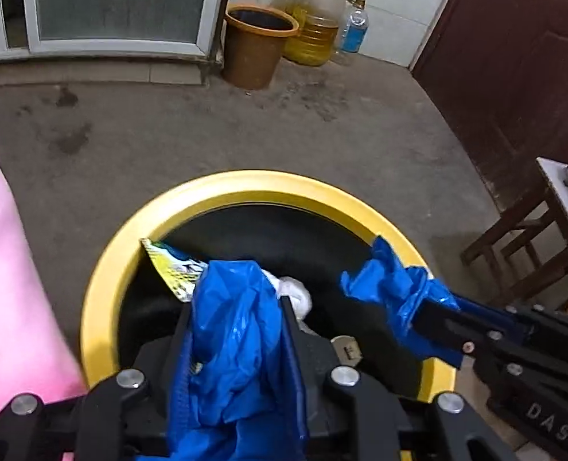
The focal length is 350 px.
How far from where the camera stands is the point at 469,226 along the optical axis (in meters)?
1.182

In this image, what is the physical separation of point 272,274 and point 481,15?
1.692 metres

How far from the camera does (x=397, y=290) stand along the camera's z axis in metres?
0.172

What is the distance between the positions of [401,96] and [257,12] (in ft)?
2.671

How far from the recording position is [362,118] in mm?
1334

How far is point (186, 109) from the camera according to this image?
1.061 meters

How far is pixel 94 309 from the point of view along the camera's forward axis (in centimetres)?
19.1

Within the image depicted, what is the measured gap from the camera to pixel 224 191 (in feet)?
0.920

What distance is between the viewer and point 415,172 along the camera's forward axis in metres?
1.246

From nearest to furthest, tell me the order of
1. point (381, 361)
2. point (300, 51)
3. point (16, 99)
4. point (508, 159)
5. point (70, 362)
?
point (70, 362) → point (381, 361) → point (16, 99) → point (508, 159) → point (300, 51)

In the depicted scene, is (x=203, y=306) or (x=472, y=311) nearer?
(x=203, y=306)

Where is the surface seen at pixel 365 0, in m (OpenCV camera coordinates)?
(0.448, -1.137, 1.462)

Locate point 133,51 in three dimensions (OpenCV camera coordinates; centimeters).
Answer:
(-46.0, -56.9, 93.8)

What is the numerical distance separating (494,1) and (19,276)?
186.8 centimetres

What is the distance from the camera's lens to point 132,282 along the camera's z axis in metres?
0.226

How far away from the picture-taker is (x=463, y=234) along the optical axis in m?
1.144

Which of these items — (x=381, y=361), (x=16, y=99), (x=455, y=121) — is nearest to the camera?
(x=381, y=361)

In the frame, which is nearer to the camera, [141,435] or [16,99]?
[141,435]

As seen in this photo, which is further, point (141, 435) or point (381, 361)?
point (381, 361)

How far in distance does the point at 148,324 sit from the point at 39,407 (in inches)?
7.53

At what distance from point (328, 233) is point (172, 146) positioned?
2.490 feet

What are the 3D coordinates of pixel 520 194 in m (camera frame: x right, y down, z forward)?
(0.981, -0.141, 1.213)

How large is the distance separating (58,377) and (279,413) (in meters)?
0.112
